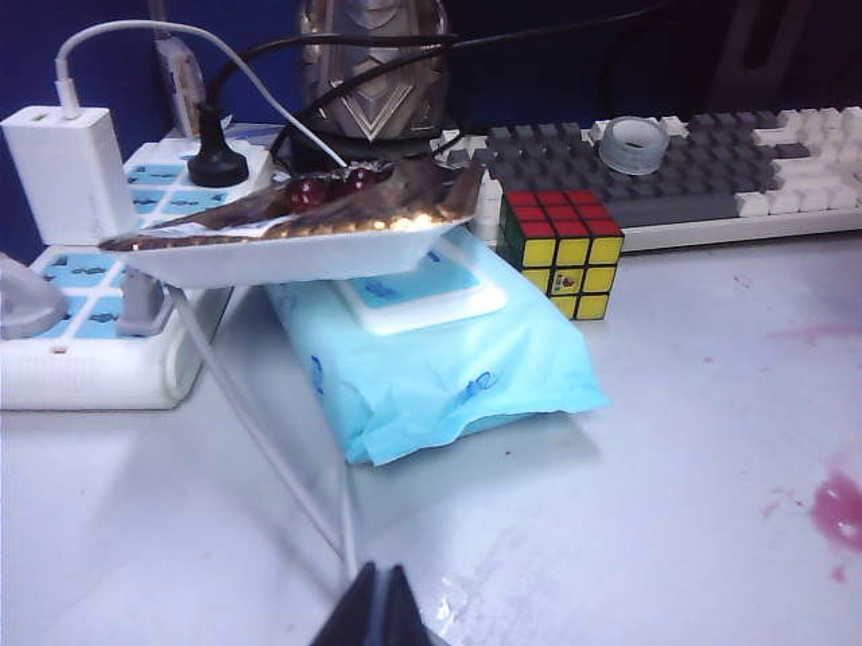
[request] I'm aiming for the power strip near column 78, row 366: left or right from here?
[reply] left
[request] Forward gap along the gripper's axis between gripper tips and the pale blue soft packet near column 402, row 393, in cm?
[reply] approximately 13 cm
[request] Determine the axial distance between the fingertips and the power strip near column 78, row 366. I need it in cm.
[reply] approximately 16 cm
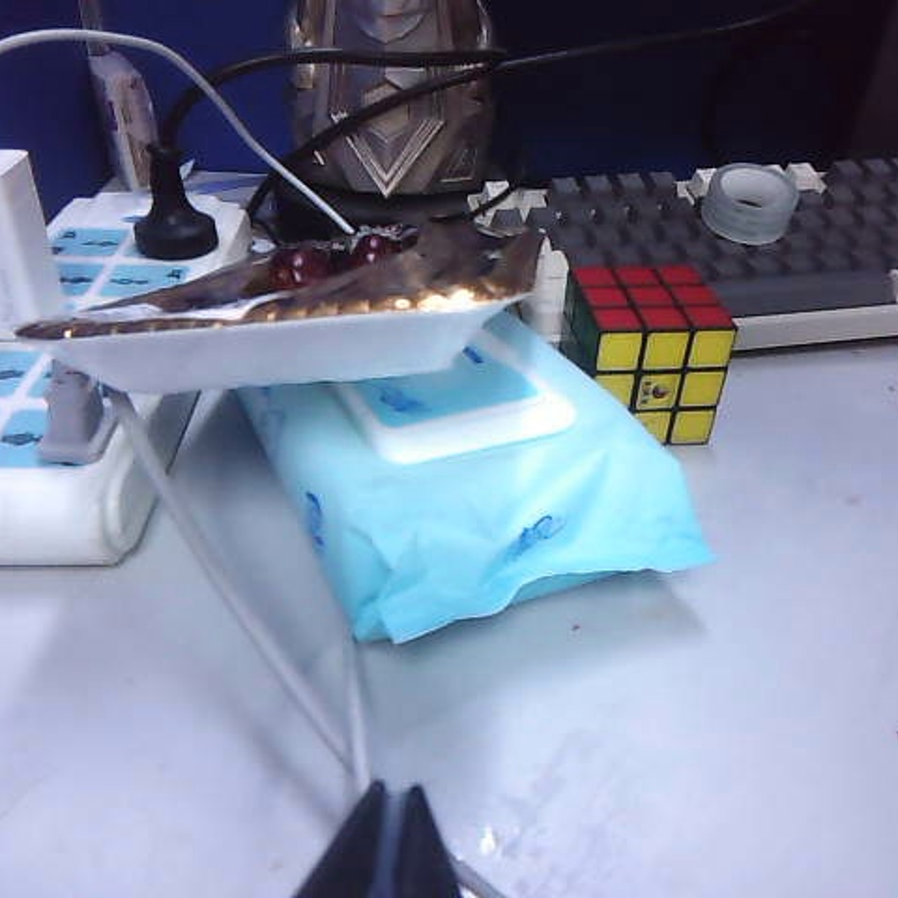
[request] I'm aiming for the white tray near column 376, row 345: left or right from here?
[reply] left
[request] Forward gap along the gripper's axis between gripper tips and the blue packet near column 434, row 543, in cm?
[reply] approximately 13 cm
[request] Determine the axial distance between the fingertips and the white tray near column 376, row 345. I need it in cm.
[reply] approximately 14 cm
